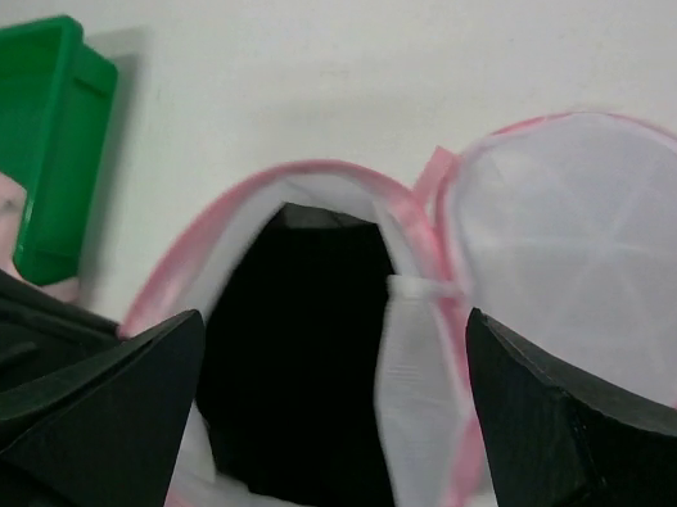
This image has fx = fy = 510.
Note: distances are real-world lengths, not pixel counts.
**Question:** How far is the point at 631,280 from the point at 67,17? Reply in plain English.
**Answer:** The segment joining the point at 631,280 and the point at 67,17 has a length of 18.3 inches.

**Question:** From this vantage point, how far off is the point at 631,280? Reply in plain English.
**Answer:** From the lens, the point at 631,280 is about 10.3 inches away.

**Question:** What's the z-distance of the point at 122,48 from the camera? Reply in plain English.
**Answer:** The point at 122,48 has a depth from the camera of 19.2 inches.

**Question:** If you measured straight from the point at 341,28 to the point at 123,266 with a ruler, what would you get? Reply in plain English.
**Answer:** The 3D distance between the point at 341,28 and the point at 123,266 comes to 10.3 inches.

